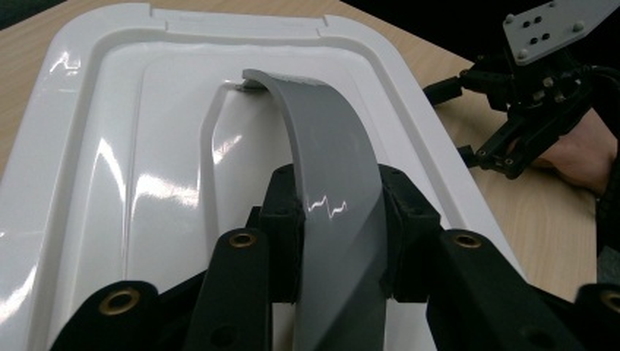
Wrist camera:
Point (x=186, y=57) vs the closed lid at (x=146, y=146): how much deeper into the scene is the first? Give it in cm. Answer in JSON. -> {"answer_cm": 4.3}
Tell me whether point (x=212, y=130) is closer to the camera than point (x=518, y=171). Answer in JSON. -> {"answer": true}
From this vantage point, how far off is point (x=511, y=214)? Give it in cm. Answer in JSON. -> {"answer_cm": 30.4}
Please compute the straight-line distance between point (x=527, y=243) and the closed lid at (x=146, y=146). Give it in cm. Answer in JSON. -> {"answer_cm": 32.3}
